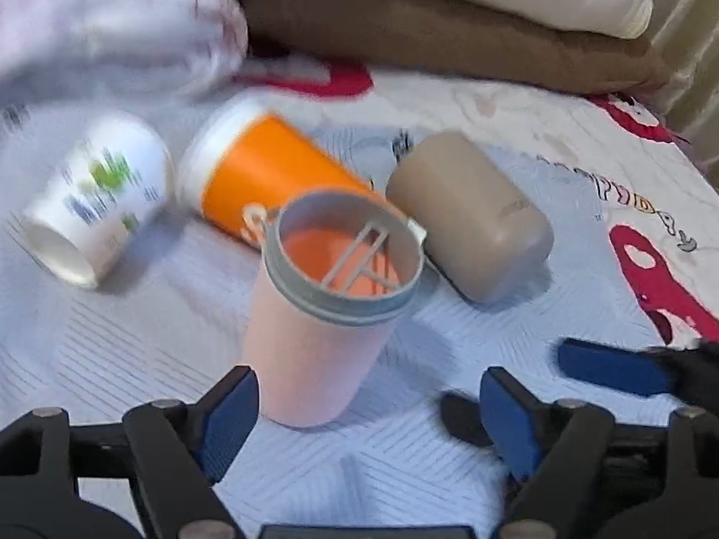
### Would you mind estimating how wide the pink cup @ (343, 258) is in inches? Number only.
2.2

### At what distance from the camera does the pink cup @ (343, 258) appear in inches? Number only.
8.3

